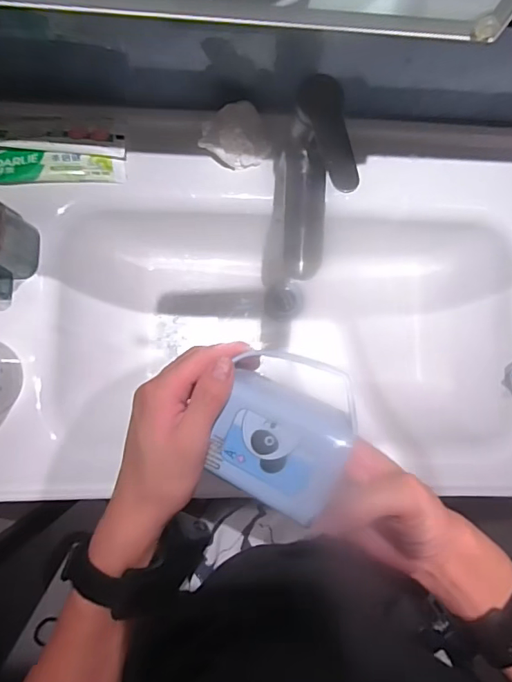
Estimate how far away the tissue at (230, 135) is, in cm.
57.2
